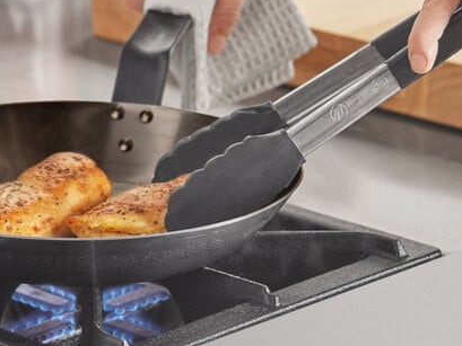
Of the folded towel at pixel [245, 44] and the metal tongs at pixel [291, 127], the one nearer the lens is the metal tongs.
